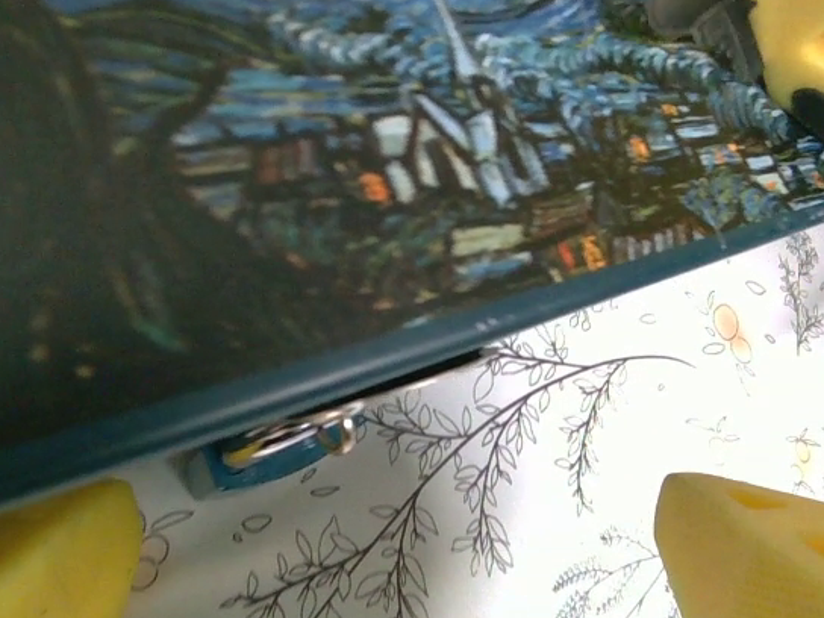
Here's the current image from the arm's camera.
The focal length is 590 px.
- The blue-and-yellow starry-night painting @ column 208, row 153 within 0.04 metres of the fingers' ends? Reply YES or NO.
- NO
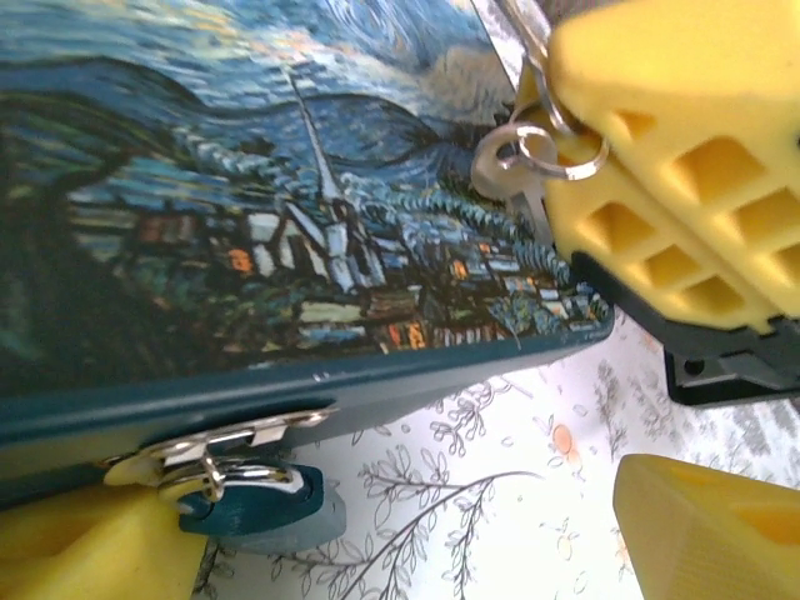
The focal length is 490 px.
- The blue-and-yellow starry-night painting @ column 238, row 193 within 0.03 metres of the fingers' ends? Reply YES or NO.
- NO
